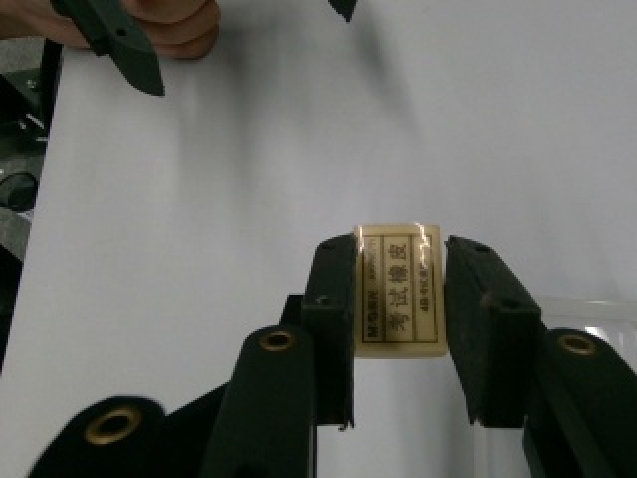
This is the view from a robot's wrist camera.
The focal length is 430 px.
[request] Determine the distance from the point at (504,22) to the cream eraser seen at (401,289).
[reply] Approximately 246 mm.
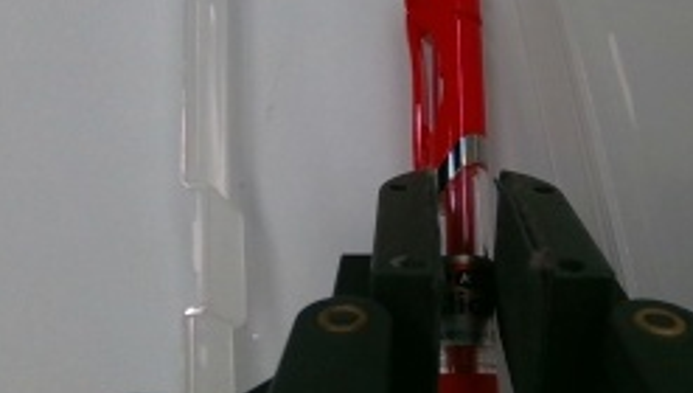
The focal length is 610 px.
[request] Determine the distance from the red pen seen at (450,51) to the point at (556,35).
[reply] Approximately 42 mm.
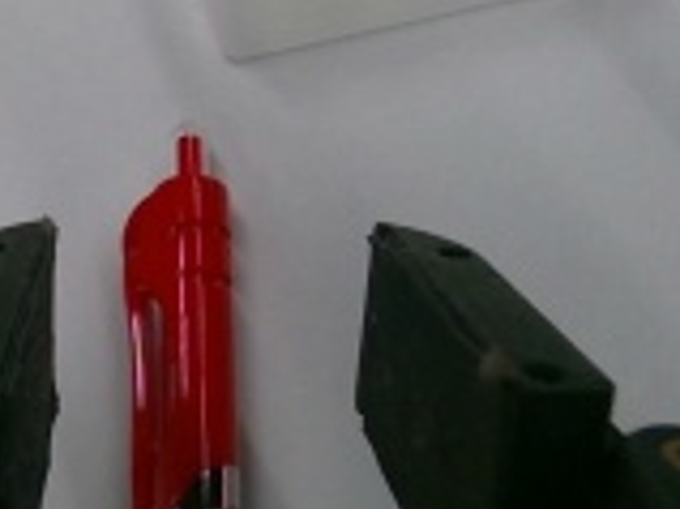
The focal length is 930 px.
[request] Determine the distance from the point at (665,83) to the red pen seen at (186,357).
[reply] Approximately 94 mm.
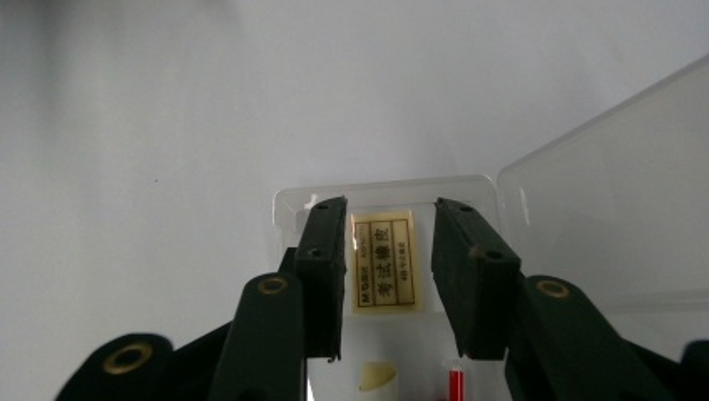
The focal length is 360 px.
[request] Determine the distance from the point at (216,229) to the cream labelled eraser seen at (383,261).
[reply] Approximately 69 mm.
